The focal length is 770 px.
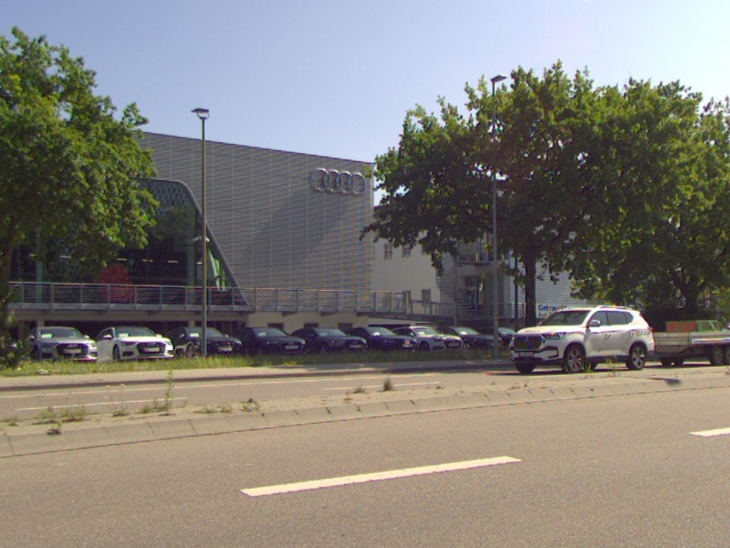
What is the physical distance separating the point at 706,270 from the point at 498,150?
12.2 metres

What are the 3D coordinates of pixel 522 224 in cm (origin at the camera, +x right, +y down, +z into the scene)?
(589, -178, 2941)

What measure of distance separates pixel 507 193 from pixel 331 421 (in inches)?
757

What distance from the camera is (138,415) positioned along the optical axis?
8545 millimetres

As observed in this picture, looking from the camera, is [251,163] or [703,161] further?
[251,163]

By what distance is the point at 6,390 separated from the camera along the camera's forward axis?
50.1ft

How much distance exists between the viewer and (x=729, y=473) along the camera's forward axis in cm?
698

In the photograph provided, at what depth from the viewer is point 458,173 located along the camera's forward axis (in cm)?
2925

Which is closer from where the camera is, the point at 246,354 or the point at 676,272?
the point at 246,354

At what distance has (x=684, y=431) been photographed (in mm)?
9250

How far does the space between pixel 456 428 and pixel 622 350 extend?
49.0 feet

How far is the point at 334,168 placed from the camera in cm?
4880

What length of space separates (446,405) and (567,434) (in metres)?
2.44

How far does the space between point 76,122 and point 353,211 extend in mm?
29345

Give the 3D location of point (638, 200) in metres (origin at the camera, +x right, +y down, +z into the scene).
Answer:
(9.80, -2.51, 28.21)

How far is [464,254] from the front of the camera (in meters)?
57.2

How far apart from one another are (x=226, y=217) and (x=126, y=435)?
37.3 metres

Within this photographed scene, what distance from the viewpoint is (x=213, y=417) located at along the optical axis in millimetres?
8968

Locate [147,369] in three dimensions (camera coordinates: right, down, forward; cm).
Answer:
(-575, 242, 2017)

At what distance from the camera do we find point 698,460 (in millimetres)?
7542

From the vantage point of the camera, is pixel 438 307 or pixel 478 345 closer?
pixel 478 345

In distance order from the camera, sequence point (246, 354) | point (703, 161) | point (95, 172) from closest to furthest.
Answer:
point (95, 172)
point (246, 354)
point (703, 161)

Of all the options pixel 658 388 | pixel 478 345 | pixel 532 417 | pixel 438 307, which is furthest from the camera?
pixel 438 307
